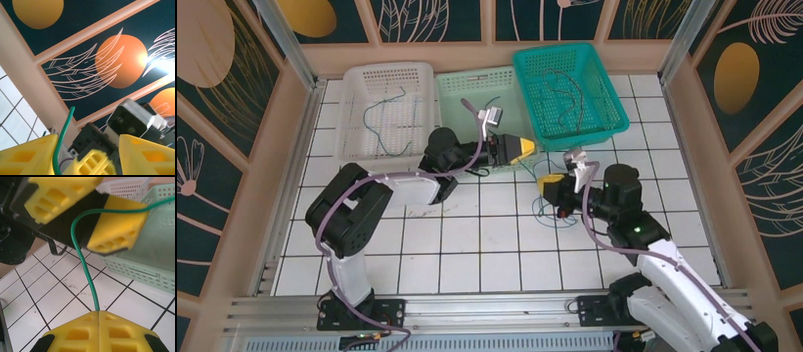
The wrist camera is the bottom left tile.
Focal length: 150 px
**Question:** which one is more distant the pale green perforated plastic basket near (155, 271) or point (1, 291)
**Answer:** point (1, 291)

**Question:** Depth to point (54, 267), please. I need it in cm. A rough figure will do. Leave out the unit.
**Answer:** 54

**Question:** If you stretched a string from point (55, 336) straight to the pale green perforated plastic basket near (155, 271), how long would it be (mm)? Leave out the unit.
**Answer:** 220

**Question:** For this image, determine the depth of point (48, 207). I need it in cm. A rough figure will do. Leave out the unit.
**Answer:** 9

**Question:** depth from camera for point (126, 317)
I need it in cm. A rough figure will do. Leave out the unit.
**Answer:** 29

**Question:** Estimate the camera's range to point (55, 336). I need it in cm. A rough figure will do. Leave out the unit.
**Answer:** 6

